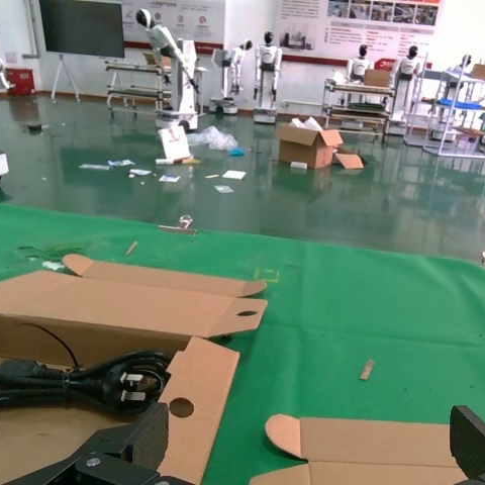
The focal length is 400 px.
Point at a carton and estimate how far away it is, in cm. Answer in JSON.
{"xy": [309, 147], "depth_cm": 416.7}
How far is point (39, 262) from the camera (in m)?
0.593
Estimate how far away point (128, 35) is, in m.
5.672
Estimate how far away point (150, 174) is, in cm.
366.6
